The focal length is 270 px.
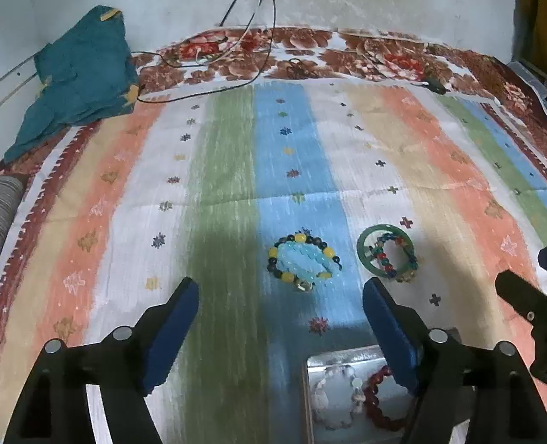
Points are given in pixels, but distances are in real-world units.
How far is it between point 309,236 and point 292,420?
0.212 meters

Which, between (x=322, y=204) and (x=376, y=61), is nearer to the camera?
(x=322, y=204)

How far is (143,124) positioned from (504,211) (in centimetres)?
74.2

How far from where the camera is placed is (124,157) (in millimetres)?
439

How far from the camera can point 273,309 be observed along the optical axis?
26.8 cm

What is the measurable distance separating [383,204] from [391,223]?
0.034 m

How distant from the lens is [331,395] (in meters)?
0.205

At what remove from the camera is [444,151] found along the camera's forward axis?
42.8 centimetres

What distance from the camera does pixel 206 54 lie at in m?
0.716

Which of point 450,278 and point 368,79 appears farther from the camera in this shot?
point 368,79

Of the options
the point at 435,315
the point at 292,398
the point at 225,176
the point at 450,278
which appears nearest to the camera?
the point at 292,398

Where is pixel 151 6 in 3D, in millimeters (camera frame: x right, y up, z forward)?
(-440, 754, 626)

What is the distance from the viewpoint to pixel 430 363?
62 mm

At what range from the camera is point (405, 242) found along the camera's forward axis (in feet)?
1.015

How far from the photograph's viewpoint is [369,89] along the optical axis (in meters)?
0.587

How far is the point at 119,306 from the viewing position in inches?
10.36

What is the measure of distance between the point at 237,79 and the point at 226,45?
24.4 centimetres

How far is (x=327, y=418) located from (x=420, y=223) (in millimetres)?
271

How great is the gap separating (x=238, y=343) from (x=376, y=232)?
21.2 cm

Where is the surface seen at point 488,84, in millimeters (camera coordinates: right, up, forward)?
(807, 512, 647)

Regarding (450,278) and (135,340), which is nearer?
(135,340)

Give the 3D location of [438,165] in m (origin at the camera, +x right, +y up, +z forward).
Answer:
(0.295, 0.100, 0.400)

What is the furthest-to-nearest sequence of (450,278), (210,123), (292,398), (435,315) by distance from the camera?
(210,123)
(450,278)
(435,315)
(292,398)
